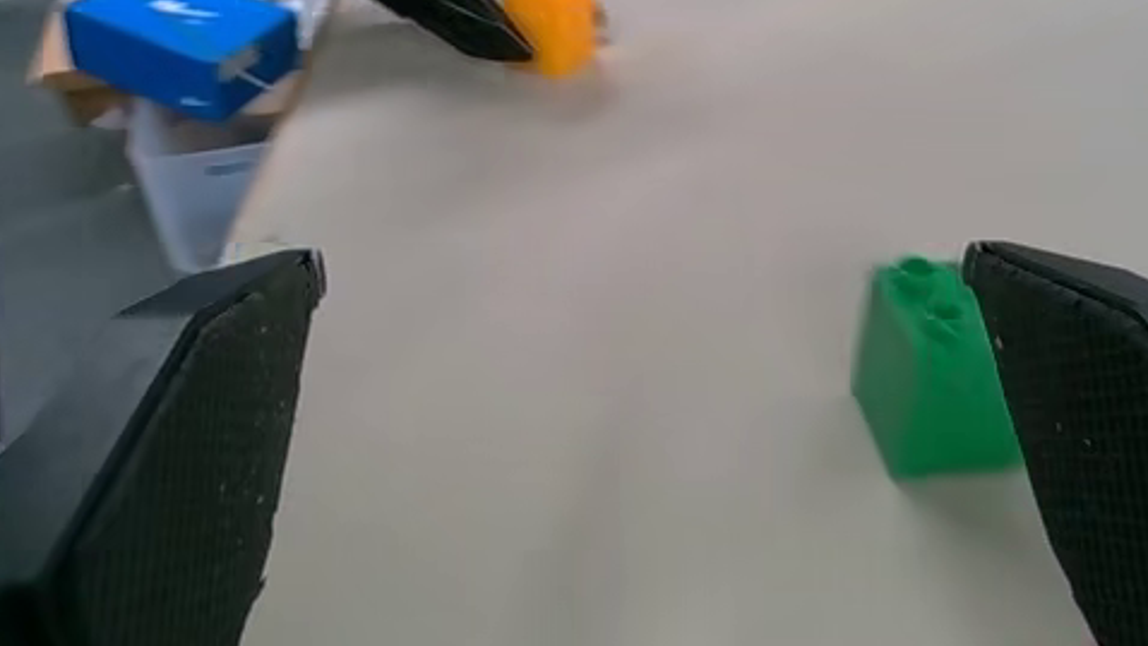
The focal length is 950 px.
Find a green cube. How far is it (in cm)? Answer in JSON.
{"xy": [925, 378], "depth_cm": 20.4}
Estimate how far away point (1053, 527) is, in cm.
8.5
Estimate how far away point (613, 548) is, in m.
0.200
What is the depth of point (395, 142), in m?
0.359
